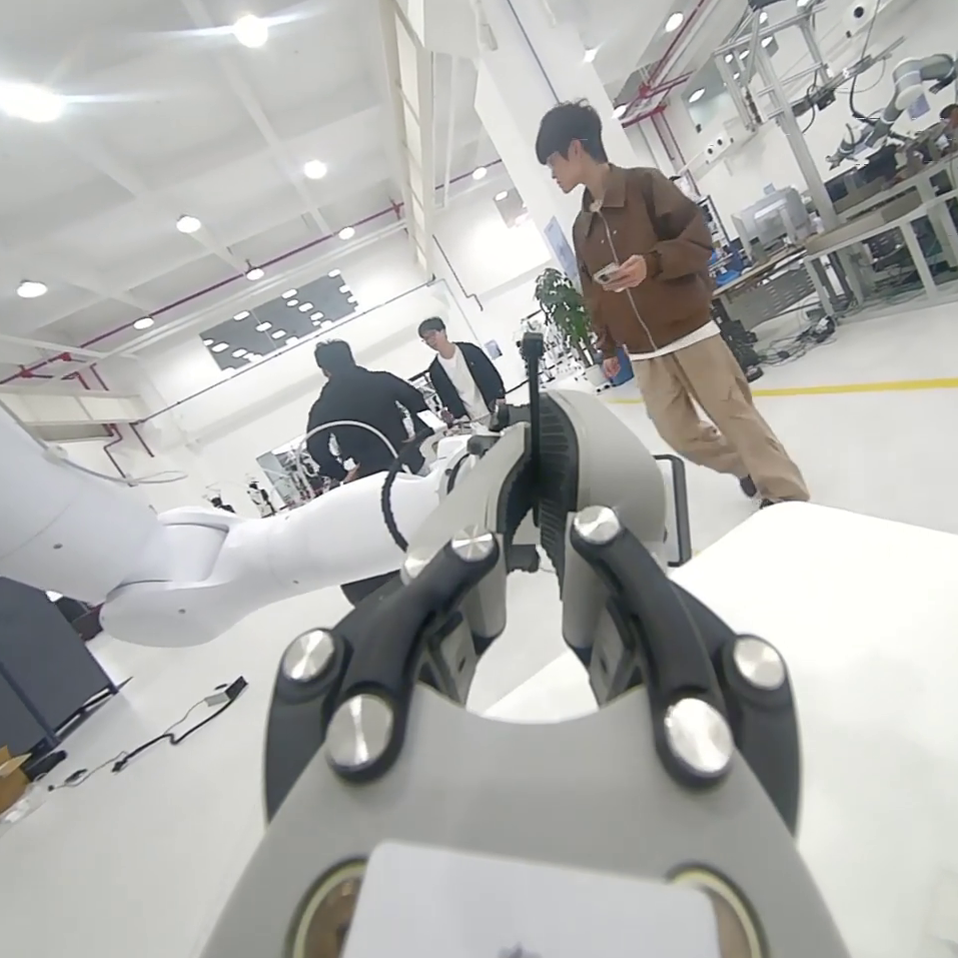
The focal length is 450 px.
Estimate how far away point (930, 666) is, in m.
0.358
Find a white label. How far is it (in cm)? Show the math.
Position in the image: (435, 913)
Edge pixels: (355, 911), (712, 911)
Size in pixels = 712 - 355 = 357 px
Physical size ≈ 3.6 cm
Distance = focal length * physical size / size in pixels = 450 * 3.6 / 357 = 4.5 cm
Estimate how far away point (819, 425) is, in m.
2.295
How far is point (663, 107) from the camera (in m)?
6.418
